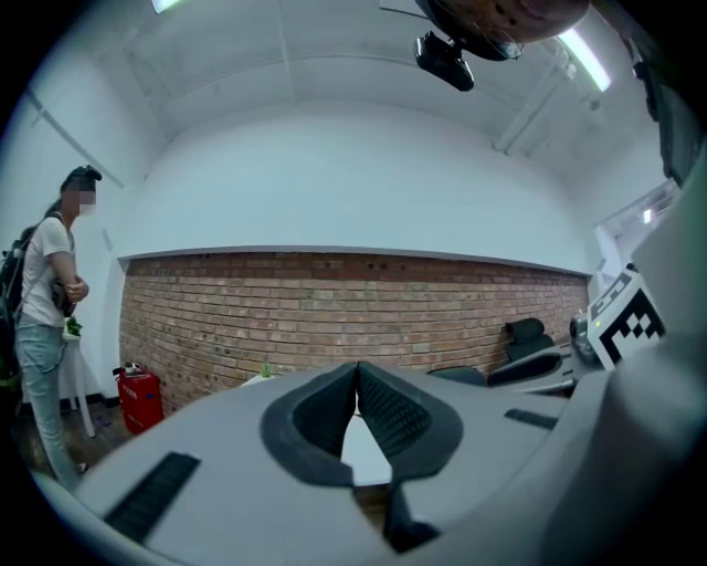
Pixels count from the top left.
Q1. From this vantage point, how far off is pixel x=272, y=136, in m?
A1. 0.964 metres or so.

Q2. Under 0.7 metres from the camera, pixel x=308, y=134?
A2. No

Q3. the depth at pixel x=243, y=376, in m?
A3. Roughly 0.741 metres.

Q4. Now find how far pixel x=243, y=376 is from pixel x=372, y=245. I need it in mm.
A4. About 987 millimetres apart.

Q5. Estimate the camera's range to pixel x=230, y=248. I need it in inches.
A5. Looks like 30.8 inches.

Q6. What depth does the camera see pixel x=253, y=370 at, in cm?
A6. The depth is 75.4 centimetres.

